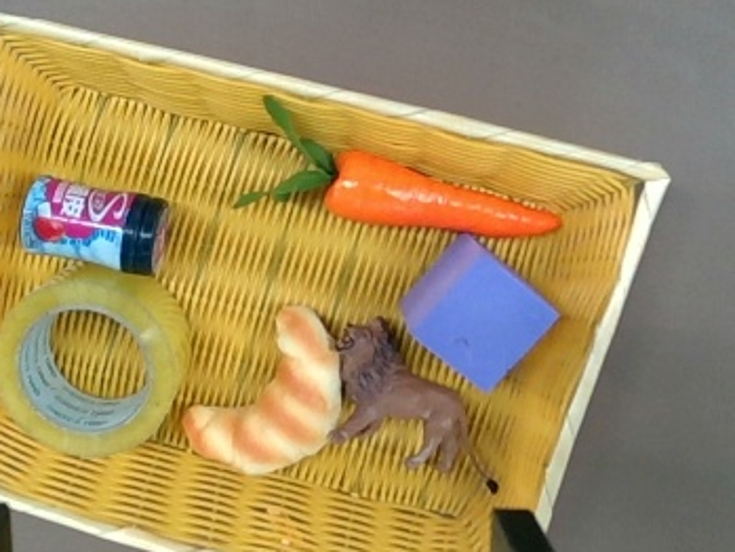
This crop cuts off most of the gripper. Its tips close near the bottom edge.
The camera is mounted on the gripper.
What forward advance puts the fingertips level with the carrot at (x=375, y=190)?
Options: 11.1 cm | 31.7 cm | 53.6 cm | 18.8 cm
31.7 cm
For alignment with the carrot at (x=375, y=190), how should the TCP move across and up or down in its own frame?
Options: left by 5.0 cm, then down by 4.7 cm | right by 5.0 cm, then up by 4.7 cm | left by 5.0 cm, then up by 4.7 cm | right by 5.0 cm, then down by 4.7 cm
right by 5.0 cm, then up by 4.7 cm
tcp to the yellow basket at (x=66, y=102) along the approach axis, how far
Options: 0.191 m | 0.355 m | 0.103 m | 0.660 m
0.355 m
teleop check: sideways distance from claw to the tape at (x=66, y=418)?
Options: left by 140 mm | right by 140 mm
left by 140 mm
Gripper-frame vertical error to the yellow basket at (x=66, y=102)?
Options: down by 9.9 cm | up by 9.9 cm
up by 9.9 cm
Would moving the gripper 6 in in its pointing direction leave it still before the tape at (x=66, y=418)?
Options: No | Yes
Yes
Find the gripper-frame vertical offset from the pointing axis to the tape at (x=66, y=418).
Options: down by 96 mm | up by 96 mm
down by 96 mm
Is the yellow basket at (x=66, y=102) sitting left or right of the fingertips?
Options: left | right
left
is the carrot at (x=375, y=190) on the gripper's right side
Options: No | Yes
Yes
